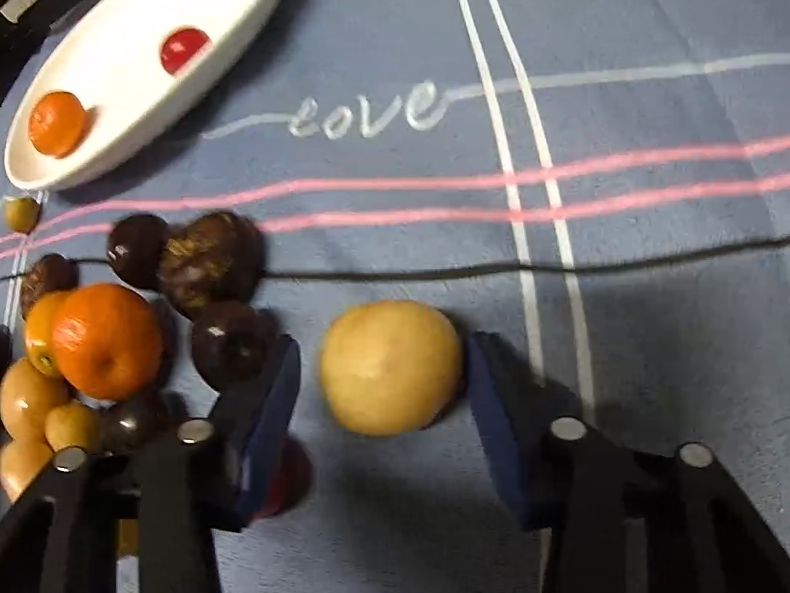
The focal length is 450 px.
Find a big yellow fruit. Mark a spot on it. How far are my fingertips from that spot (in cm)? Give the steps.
Where the fingertips would meet: at (387, 354), depth ~ 12.9 cm
Big yellow fruit: at (389, 368), depth ~ 10.3 cm
Ahead = object depth - fingertip depth = 10.3 - 12.9 = -2.6 cm
Right of the fingertips ~ 0.0 cm
Down from the fingertips ~ -0.4 cm
Total distance = sqrt(ahead**2 + right**2 + down**2) = sqrt((-2.6)**2 + 0.0**2 + (-0.4)**2) = 2.6 cm
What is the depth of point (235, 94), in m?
0.213
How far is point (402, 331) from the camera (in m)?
0.107
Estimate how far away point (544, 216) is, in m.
0.132
